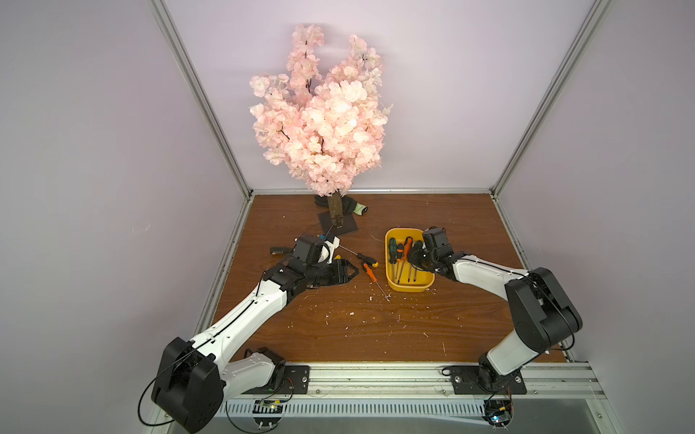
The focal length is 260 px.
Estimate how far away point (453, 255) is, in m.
0.706
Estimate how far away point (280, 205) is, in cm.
120.9
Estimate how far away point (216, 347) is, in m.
0.428
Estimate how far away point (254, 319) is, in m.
0.489
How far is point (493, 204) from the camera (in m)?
1.201
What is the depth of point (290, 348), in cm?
81.5
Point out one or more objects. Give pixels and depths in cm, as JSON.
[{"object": "small orange black screwdriver", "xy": [399, 250], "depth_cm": 100.3}, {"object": "black green work glove", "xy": [350, 206], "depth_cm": 115.7}, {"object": "black screwdriver yellow cap", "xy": [375, 264], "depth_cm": 96.6}, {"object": "pink artificial blossom tree", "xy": [327, 126], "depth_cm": 62.3}, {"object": "dark metal tree base plate", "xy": [348, 225], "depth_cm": 111.3}]
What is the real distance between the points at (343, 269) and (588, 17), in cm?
98.0
